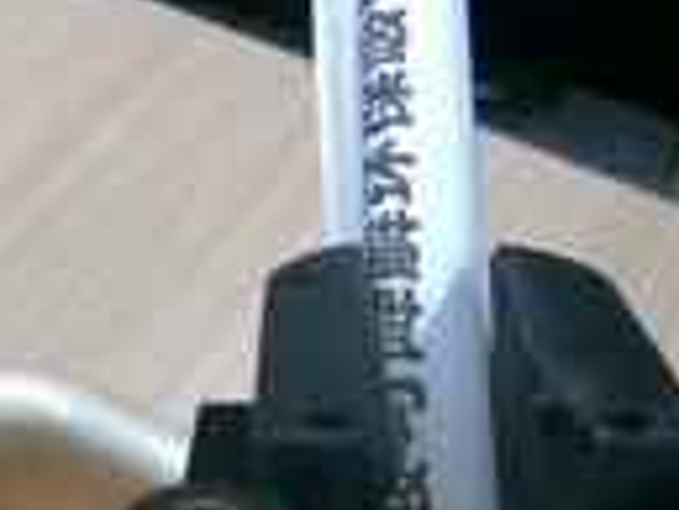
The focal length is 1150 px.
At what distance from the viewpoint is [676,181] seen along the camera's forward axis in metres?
1.401

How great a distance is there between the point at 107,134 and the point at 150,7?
76 mm

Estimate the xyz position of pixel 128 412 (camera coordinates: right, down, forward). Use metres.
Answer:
(-0.030, 0.022, 0.161)

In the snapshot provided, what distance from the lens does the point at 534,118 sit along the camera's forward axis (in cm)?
145.8

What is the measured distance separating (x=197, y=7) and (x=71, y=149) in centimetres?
114.2

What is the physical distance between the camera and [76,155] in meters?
0.411

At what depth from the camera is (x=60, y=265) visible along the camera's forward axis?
0.376 meters

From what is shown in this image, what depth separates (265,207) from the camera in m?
0.401

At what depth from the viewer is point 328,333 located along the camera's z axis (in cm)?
8.9

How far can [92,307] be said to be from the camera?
1.201 feet

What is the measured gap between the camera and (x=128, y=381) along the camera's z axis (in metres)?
0.348

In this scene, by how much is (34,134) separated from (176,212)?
0.212ft

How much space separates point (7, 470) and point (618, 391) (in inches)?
4.28

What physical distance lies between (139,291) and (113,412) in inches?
8.45

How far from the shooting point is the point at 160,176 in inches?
16.04

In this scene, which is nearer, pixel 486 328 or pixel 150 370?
pixel 486 328

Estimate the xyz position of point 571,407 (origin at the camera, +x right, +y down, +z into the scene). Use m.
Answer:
(0.016, 0.011, 0.080)

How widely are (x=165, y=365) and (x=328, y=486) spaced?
11.12 inches

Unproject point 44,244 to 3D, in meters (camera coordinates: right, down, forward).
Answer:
(-0.098, -0.003, 0.382)
